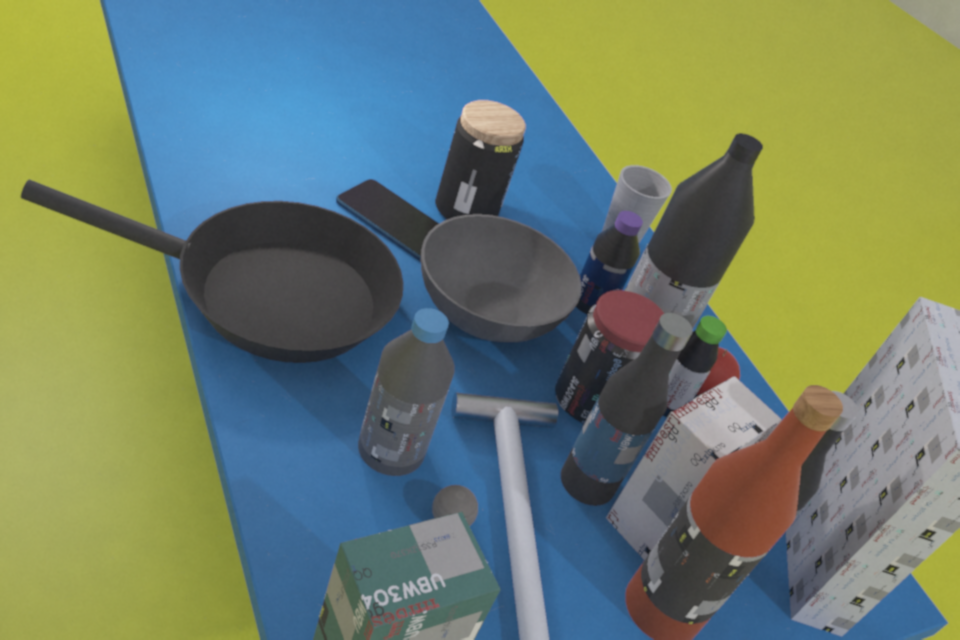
> what is distance of the point at (358, 391) to the camera
Use cm. Just the number.
96.1
> What's the depth to the ball at (455, 503) (cm)? Just the number.
84.1
> Range to the jar at (604, 348) (cm)? Just the number.
93.4
> Depth estimate for the bottle at (610, 260), please. Use cm. Just the number.
108.7
> Tell me: the point at (854, 313) or the point at (389, 608), which is nearer the camera?
point at (389, 608)
